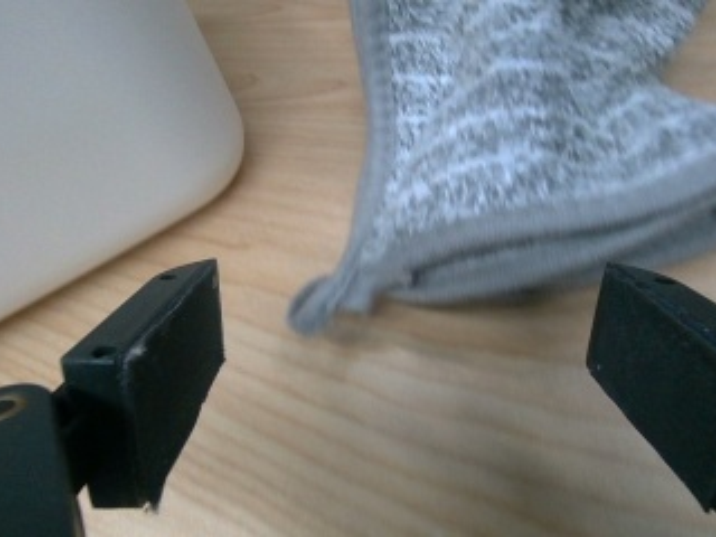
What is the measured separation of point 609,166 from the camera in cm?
13.2

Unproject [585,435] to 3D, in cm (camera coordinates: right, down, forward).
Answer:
(5.9, 4.3, 12.6)

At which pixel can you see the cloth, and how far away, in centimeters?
(556, 168), 13.0 centimeters

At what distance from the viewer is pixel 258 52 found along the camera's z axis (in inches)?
10.21

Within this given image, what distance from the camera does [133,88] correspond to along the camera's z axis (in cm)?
15.5

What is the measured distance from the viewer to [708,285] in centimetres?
14.0

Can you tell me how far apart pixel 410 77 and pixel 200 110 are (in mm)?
76

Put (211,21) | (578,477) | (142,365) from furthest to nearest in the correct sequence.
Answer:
(211,21) > (578,477) > (142,365)

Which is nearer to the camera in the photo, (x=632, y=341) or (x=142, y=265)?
(x=632, y=341)

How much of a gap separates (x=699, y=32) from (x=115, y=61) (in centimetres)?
21.9

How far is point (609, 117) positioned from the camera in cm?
14.1

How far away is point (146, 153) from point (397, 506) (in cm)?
14.0

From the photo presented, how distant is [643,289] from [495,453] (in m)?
0.06

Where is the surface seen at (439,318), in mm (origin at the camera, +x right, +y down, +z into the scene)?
(26, 16, 153)

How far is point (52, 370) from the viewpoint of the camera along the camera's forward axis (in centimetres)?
17.5

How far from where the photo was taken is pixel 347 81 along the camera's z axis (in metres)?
0.23

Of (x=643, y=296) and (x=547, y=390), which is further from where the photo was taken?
(x=547, y=390)

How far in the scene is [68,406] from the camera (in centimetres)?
6.5
